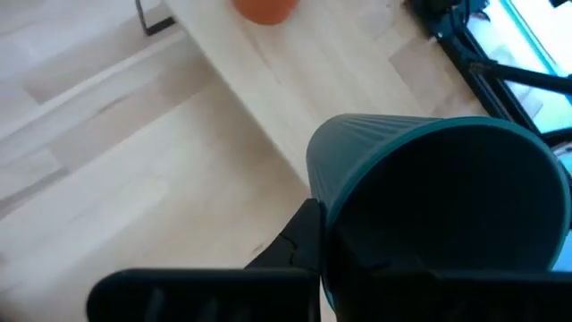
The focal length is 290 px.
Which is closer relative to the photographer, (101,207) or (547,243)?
(547,243)

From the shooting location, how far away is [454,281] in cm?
3.4

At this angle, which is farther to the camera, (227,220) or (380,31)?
(380,31)

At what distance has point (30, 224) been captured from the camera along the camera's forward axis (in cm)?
34.4

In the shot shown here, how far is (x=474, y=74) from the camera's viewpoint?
600mm

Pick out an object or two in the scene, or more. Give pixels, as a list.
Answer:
- mug [264,9]

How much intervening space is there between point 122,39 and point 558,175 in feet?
1.61

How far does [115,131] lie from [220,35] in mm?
204

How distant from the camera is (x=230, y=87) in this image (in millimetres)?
306

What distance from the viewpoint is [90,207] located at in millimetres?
367

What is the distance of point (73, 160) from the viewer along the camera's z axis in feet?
1.21

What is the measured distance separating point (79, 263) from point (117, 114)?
0.20 m

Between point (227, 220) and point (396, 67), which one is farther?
point (396, 67)

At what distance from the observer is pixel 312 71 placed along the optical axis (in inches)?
13.30

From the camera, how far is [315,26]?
349 millimetres

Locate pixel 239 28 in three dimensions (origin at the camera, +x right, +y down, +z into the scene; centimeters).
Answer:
(-5.4, -15.0, 31.8)

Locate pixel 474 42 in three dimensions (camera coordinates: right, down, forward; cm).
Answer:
(41.3, -27.0, 63.6)

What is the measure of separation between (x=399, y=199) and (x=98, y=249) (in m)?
0.37
